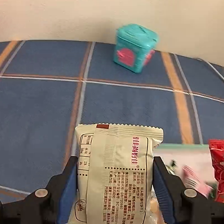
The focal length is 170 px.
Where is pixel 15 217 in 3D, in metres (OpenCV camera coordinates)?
(-0.045, 0.048, 0.059)

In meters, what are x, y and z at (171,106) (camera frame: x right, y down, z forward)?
(0.122, -0.011, 0.334)

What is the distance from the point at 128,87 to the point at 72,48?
0.185 metres

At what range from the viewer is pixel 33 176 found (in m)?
0.225

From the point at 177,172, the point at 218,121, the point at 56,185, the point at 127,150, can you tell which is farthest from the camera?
the point at 218,121

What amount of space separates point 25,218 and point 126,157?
0.072 meters

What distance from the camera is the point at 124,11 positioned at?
1.223 ft

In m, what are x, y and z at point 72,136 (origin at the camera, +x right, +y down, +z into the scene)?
(-0.065, 0.039, 0.272)

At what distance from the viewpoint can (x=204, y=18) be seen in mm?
365

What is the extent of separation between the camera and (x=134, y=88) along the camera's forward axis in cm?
34.9

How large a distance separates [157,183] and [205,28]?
47.2 cm

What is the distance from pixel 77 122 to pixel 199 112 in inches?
10.07

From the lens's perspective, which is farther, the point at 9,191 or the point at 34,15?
the point at 34,15

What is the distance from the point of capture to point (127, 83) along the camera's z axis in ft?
1.167

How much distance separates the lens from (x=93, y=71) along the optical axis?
1.193ft

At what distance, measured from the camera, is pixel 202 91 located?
381 millimetres

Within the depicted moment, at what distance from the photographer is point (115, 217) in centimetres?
9.3

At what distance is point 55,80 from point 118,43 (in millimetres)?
155

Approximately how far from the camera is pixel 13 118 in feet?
0.891

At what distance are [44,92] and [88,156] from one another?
0.245 metres

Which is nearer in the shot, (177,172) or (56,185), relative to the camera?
(56,185)

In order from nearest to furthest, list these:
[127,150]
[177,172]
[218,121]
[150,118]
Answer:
1. [127,150]
2. [177,172]
3. [150,118]
4. [218,121]

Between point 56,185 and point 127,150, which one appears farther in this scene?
point 127,150
